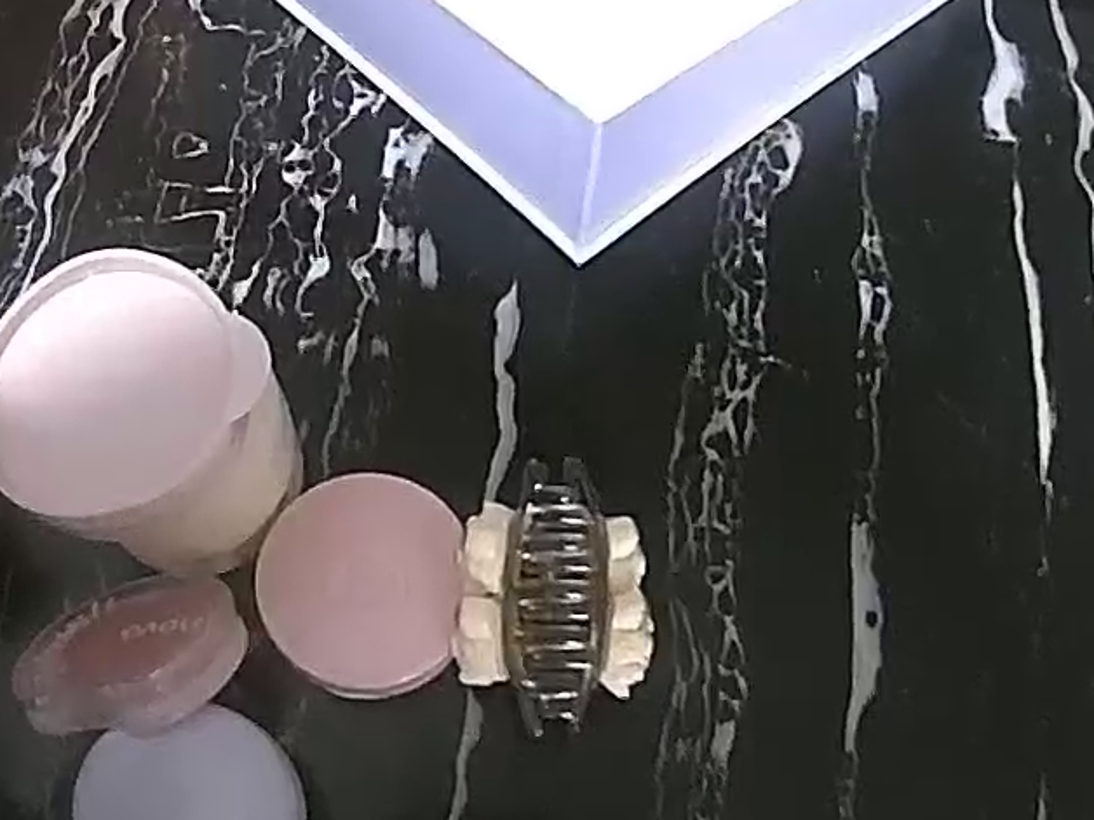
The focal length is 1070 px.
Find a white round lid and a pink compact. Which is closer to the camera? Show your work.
White round lid: at (121, 373), depth ≈ 20.4 cm
Pink compact: at (363, 561), depth ≈ 24.2 cm
Comparison: 20.4 < 24.2
Answer: white round lid
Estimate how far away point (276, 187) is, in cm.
30.0
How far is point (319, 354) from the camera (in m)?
0.284
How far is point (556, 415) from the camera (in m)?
0.279
